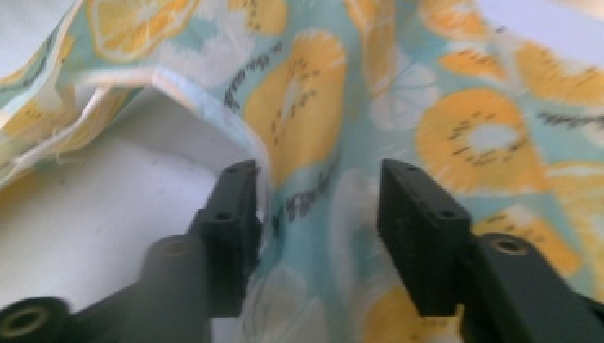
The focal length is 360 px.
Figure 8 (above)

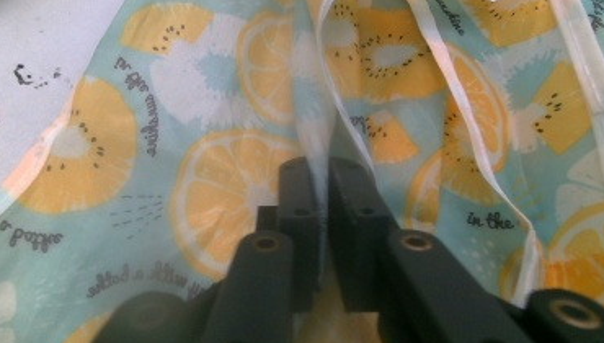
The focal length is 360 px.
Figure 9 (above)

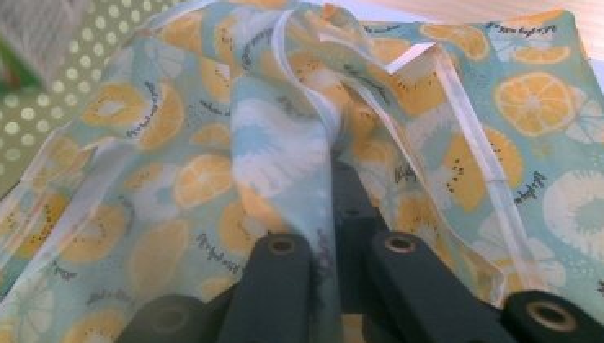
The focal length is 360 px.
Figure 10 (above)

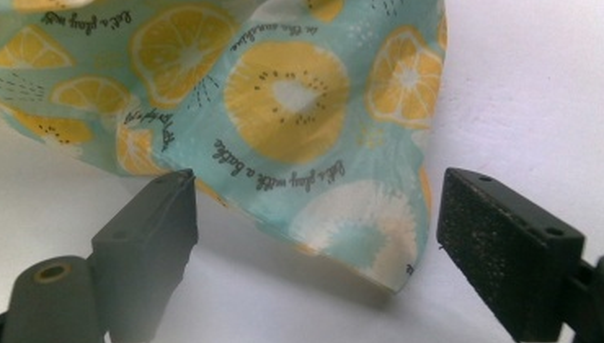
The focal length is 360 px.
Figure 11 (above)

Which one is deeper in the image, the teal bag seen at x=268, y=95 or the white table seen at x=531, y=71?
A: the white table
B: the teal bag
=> A: the white table
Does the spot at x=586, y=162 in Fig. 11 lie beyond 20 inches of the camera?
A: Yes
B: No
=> B: No
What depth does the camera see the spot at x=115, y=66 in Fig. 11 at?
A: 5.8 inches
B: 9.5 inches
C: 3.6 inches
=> A: 5.8 inches
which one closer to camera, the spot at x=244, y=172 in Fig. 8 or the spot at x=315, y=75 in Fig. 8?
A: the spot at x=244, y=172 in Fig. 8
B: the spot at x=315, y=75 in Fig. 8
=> A: the spot at x=244, y=172 in Fig. 8
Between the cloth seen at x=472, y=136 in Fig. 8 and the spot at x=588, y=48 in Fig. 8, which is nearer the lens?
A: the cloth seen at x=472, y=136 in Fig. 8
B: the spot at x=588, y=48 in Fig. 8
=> A: the cloth seen at x=472, y=136 in Fig. 8
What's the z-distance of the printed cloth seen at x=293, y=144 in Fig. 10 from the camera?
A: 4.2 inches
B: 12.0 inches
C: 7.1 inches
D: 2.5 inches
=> A: 4.2 inches
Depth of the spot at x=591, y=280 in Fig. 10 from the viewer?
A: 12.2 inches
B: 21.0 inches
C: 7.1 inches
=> C: 7.1 inches
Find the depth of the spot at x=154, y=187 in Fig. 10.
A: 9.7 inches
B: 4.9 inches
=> A: 9.7 inches
